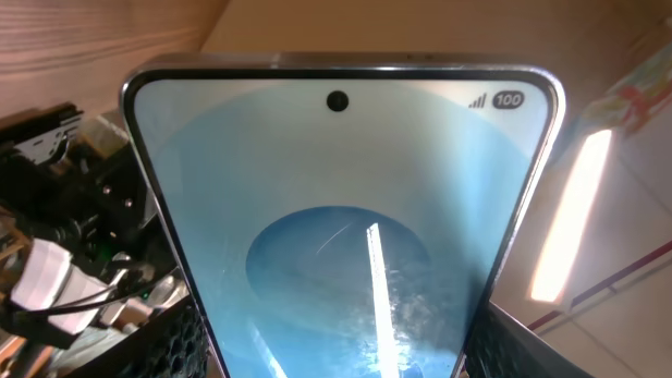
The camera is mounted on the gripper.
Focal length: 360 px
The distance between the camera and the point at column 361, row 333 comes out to 3.5 inches.
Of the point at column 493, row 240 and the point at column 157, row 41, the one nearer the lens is the point at column 493, row 240.
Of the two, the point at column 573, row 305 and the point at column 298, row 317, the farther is the point at column 573, row 305.
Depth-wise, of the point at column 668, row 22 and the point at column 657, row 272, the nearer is the point at column 668, row 22.
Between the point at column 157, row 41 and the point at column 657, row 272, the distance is 102.2 inches.
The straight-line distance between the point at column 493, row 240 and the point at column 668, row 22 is 36.4 inches.
